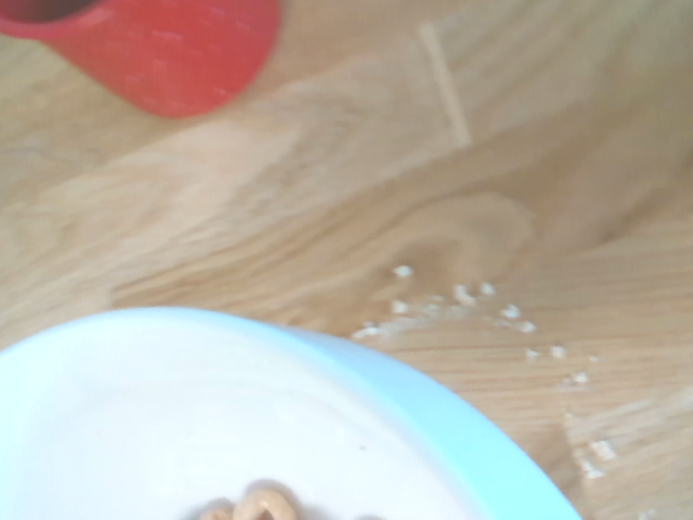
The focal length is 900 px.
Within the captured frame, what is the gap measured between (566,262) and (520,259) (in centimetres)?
1.5

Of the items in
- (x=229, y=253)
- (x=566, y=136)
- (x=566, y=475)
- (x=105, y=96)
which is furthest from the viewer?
(x=105, y=96)

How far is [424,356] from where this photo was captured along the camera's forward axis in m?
0.298

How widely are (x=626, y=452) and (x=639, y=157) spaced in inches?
3.66

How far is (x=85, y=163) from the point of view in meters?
0.371

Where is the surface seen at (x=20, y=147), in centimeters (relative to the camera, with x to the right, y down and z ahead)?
(-13.5, -4.7, 38.6)

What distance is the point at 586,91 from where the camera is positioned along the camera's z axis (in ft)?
0.983

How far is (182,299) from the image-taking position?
338 millimetres

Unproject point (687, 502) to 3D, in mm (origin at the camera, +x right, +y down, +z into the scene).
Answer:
(99, 71, 260)

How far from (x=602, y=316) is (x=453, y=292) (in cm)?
4.9

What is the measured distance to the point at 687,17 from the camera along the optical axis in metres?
0.293

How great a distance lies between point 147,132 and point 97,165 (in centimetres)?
2.5

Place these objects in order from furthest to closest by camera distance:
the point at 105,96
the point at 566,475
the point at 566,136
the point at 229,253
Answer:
1. the point at 105,96
2. the point at 229,253
3. the point at 566,136
4. the point at 566,475

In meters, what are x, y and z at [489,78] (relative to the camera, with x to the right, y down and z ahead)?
(0.049, -0.063, 0.314)

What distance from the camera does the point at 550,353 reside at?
28.4cm

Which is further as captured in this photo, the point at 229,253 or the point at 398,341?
the point at 229,253

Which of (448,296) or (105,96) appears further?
(105,96)

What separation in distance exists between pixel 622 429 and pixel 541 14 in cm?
14.3

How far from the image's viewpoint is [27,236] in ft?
1.220

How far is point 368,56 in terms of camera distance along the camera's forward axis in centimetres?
33.5

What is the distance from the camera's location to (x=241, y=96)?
35.1 cm

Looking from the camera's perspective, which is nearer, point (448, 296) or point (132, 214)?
point (448, 296)
